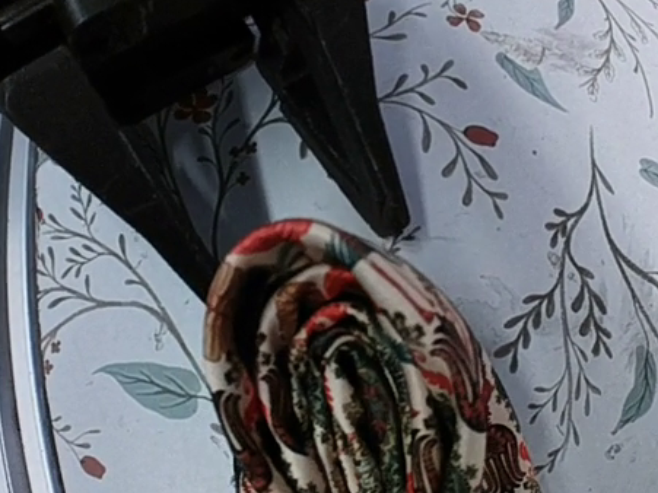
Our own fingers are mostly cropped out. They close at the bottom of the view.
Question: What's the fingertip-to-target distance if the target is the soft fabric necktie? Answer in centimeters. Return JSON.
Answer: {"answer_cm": 2.7}

